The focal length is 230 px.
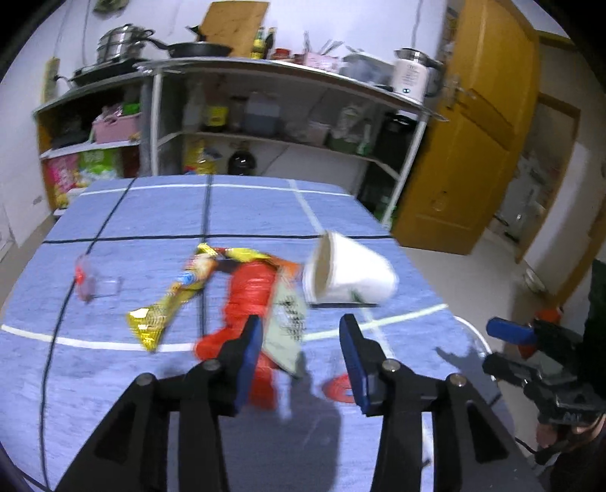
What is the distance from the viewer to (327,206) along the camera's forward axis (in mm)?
428

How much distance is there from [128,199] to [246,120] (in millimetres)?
808

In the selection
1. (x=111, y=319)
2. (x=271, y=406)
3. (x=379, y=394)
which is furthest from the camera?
(x=111, y=319)

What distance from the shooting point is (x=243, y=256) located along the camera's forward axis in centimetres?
20.8

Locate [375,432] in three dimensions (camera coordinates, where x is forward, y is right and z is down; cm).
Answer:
(14.2, 6.1, 13.9)

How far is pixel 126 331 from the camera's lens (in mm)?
157

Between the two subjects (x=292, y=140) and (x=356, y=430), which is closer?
(x=356, y=430)

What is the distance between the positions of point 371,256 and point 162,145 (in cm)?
96.3

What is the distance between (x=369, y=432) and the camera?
0.465ft

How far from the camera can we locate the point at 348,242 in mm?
227

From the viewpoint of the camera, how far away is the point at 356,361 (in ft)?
0.275

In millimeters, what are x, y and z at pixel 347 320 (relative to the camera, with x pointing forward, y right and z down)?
(110, 23, 30)

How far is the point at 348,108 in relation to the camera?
32.88 inches

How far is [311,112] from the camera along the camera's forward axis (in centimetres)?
104.9

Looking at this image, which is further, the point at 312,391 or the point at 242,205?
the point at 242,205

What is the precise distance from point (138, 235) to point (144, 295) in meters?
0.107

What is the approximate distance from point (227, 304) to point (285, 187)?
1.082ft

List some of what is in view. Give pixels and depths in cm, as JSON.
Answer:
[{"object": "counter", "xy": [151, 211], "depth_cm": 29.7}]
